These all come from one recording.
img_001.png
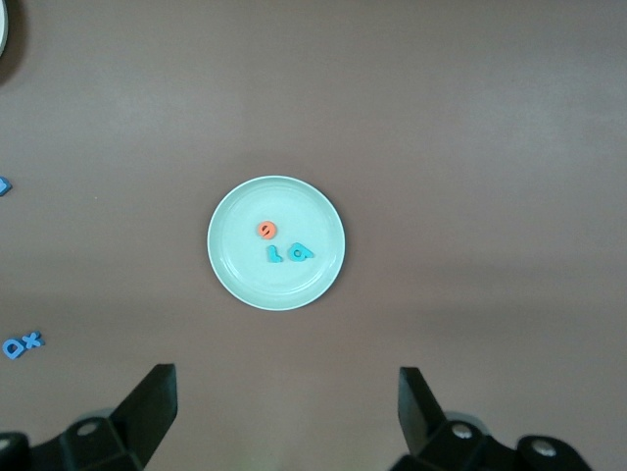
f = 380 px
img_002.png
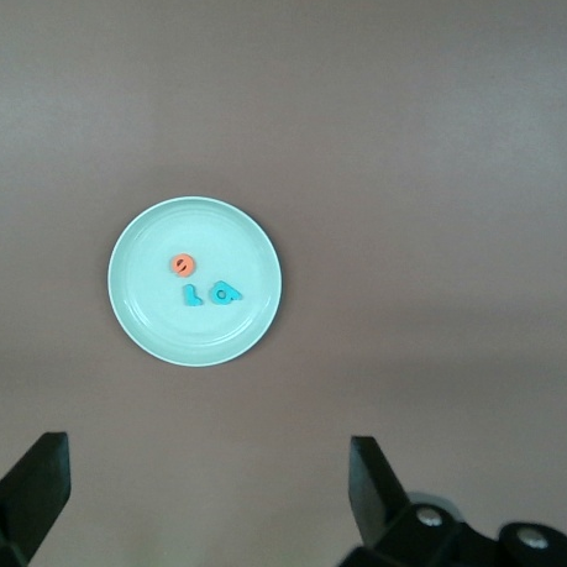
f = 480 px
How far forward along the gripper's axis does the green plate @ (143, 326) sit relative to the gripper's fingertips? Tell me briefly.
40.3 cm more.
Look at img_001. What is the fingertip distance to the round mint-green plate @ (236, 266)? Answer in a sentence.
The gap is 42.0 cm.
